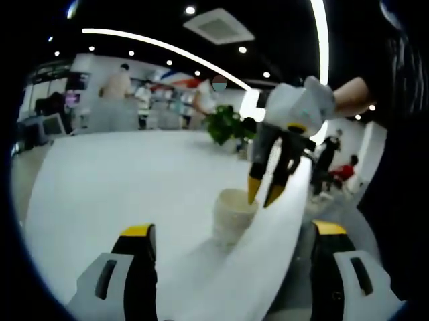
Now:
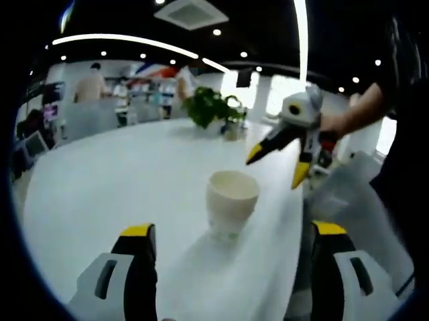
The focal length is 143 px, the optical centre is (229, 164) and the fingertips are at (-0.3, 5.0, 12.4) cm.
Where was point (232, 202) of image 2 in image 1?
[234, 215]
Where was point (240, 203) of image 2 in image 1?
[240, 217]
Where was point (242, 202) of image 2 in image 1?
[242, 216]
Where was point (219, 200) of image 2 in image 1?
[224, 212]
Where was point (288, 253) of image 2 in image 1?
[280, 264]
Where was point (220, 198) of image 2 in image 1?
[225, 212]
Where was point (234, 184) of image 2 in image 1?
[239, 201]
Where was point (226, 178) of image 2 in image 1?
[234, 194]
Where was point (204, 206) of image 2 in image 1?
[210, 216]
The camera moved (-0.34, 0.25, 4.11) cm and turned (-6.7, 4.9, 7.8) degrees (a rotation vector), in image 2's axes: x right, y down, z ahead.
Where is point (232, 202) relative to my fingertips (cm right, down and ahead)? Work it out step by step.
Same point in image 1: (234, 215)
Lens distortion: small
With the camera's turn undone = (234, 215) rotated by (6.7, -4.9, -7.8) degrees = (227, 197)
Disparity in x = 227 - 232 = -5 px, too small to triangulate
Estimated depth ≈ 16.5 cm
Right of the camera = (x - centre x) × depth / focal length = (232 - 229) × 16.5 / 143 = 0.3 cm
Down from the camera = (y - centre y) × depth / focal length = (202 - 164) × 16.5 / 143 = 4.4 cm
From the fingertips = (right, down, depth) - fingertips = (0.3, 4.4, 16.5) - (-0.3, 5.0, 12.4) = (0.6, -0.6, 4.1) cm
Between the fingers? no
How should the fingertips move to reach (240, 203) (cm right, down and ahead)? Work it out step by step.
Same point in image 1: (240, 217)
Lens distortion: small
With the camera's turn undone = (240, 217) rotated by (6.7, -4.9, -7.8) degrees = (233, 197)
Disparity in x = 233 - 240 = -7 px, too small to triangulate
Estimated depth ≈ 16.6 cm
Right of the camera ≈ 1.3 cm
Down from the camera ≈ 4.7 cm
From the fingertips = (right, down, depth) - fingertips = (1.3, 4.7, 16.6) - (-0.3, 5.0, 12.4) = (1.6, -0.3, 4.2) cm
Between the fingers? no
